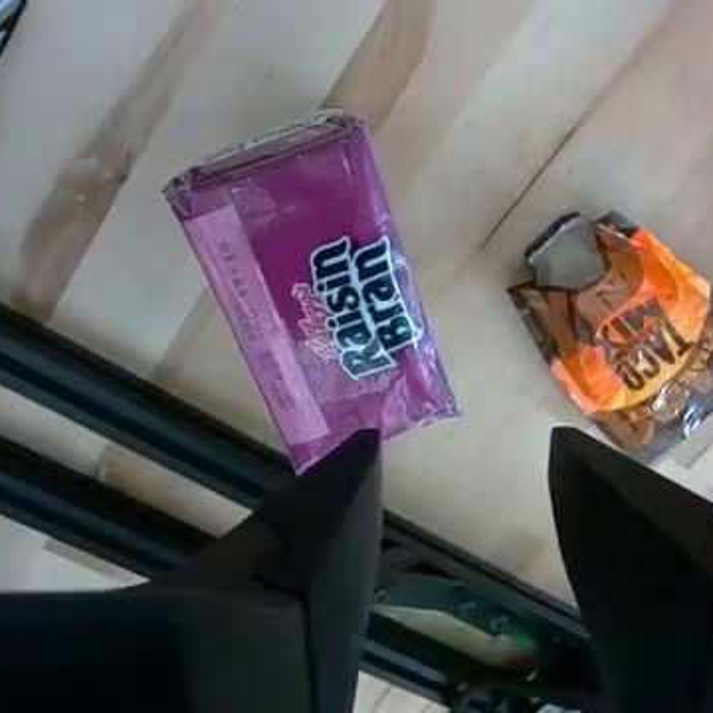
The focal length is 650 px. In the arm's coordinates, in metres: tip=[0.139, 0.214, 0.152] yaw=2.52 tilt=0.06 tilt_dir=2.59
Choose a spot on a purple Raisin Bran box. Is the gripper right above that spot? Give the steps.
Purple Raisin Bran box: at (315, 290)
Going straight down, the gripper lands at: (456, 375)
Offset right in the picture ≈ -0.030 m
Offset up in the picture ≈ 0.021 m
Picture right, in the arm's axes = (cos(yaw), sin(yaw)) = (cos(2.52), sin(2.52)) = (-0.813, 0.582)
Picture up, in the arm's axes = (-sin(yaw), cos(yaw)) = (-0.582, -0.813)
Move = offset right × picture right + offset up × picture up = -0.030 × (-0.813, 0.582) + 0.021 × (-0.582, -0.813) = (0.012, -0.035) m
Target = tip + move = (0.139, 0.214) + (0.012, -0.035) = (0.151, 0.179) m
Distance to move = √(0.012² + (-0.035)²) = 0.037 m
Lined up (within 0.02 m)? 0.037 ≥ 0.02, so no
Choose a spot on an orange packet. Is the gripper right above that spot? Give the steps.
Orange packet: at (640, 339)
Going straight down, the gripper lands at: (456, 375)
Offset right in the picture ≈ 0.094 m
Offset up in the picture ≈ -0.035 m (measured parallel to the ground, though from here the point appears above the landing spot)
Picture right, in the arm's axes = (cos(yaw), sin(yaw)) = (cos(2.52), sin(2.52)) = (-0.813, 0.582)
Picture up, in the arm's axes = (-sin(yaw), cos(yaw)) = (-0.582, -0.813)
Move = offset right × picture right + offset up × picture up = 0.094 × (-0.813, 0.582) + (-0.035) × (-0.582, -0.813) = (-0.056, 0.083) m
Target = tip + move = (0.139, 0.214) + (-0.056, 0.083) = (0.083, 0.297) m
Distance to move = √((-0.056)² + 0.083²) = 0.100 m
Lined up (within 0.02 m)? 0.100 ≥ 0.02, so no
